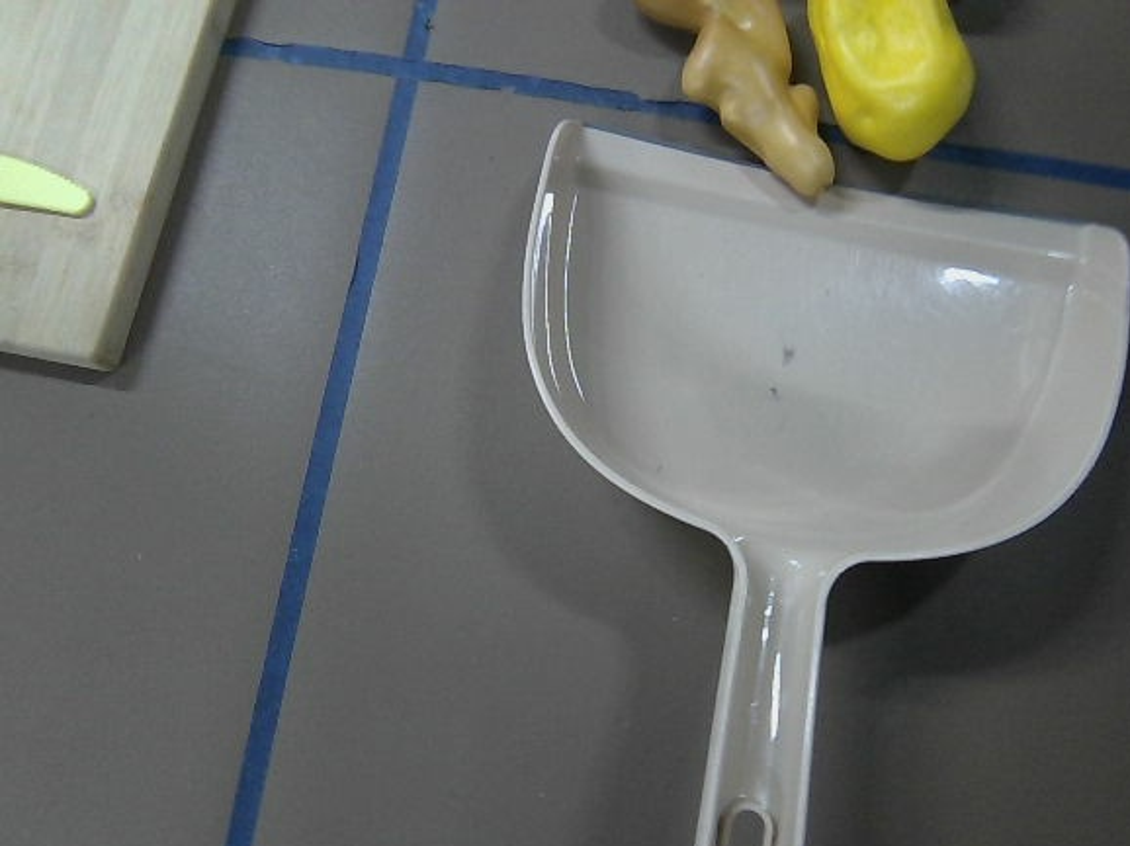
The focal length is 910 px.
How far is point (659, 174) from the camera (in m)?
0.38
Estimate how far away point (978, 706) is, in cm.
34.6
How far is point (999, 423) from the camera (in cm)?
36.2
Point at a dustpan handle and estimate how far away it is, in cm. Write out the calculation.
Position in the image: (749, 835)
Edge pixels: (712, 739), (810, 749)
Size in the image = √((810 - 712)² + (749 - 739)²) = 99 px
True size ≈ 2.9 cm
Depth = focal length · true size / size in the image = 910 · 2.9 / 99 = 26.7 cm
